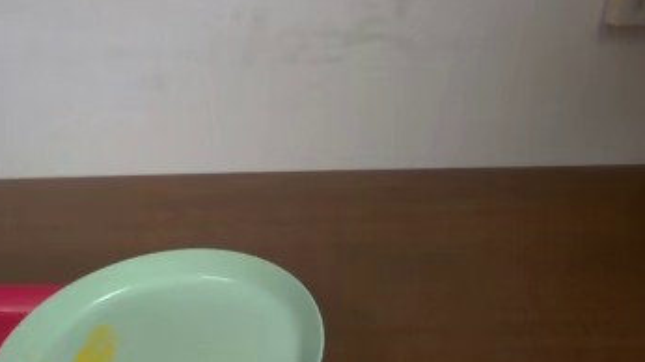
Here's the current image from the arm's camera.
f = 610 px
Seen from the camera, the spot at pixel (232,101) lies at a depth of 603 mm.
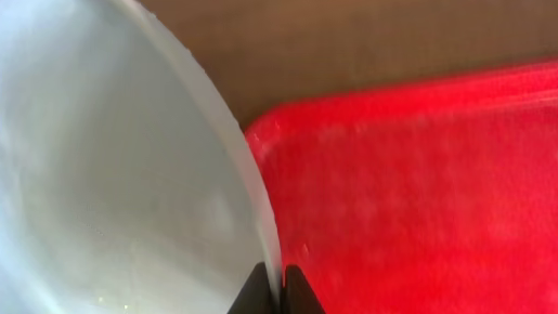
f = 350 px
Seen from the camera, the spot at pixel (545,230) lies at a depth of 184 mm.
